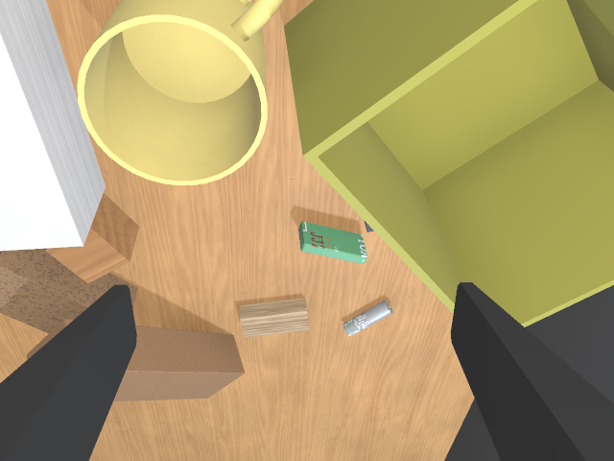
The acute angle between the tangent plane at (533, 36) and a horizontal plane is 0°.
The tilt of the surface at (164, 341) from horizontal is 90°.
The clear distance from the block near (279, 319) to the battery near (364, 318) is 3.5 centimeters.
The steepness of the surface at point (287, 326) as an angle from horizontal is 0°.
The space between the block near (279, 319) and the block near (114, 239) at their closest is 12.5 centimeters.
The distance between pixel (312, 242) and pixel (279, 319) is 10.6 centimeters.
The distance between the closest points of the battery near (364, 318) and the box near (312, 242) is 8.0 centimeters.
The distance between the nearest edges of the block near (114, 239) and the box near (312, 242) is 12.8 centimeters.
